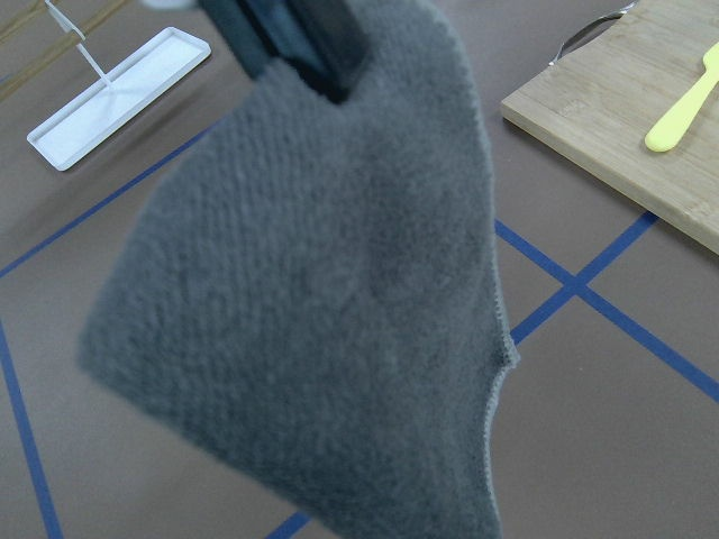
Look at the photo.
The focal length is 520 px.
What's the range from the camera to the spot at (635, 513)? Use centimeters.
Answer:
Roughly 28.3cm.
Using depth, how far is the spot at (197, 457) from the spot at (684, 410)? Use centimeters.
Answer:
Around 31.6cm.
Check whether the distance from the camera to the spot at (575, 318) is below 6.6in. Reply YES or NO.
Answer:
NO
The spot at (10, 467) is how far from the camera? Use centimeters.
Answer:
Close to 40.6cm.
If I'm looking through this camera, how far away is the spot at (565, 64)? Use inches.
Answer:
18.3in, roughly.
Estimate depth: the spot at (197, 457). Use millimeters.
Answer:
368mm from the camera.
